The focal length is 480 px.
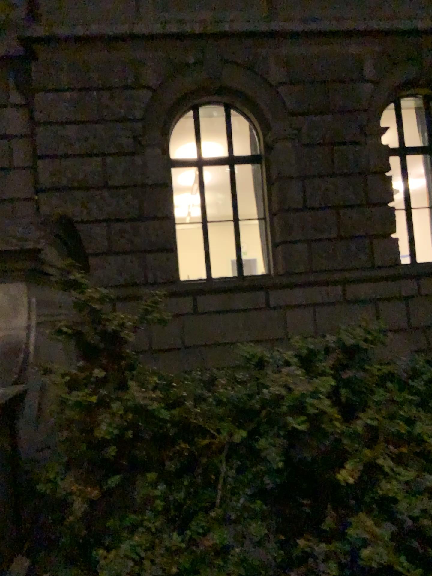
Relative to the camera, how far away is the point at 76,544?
7.95ft

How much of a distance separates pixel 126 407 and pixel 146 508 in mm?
437

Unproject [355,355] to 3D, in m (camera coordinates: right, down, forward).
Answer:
(0.45, 0.24, 1.55)

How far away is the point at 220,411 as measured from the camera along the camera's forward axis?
1.92 m

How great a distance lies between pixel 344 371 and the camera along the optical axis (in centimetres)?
163

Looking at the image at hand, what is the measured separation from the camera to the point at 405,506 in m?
1.22

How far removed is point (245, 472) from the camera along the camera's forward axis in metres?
1.89

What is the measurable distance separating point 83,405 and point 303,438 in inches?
32.3

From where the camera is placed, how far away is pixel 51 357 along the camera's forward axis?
3.89 m

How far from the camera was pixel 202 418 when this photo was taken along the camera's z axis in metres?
1.91

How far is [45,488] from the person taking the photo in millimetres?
2035

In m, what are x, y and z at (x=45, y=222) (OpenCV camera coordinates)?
(-1.23, -0.43, 3.48)

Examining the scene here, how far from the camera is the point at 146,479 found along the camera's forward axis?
1846 millimetres

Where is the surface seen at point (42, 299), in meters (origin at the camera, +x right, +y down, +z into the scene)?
(-1.34, 0.14, 3.74)

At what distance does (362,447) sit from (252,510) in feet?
1.65
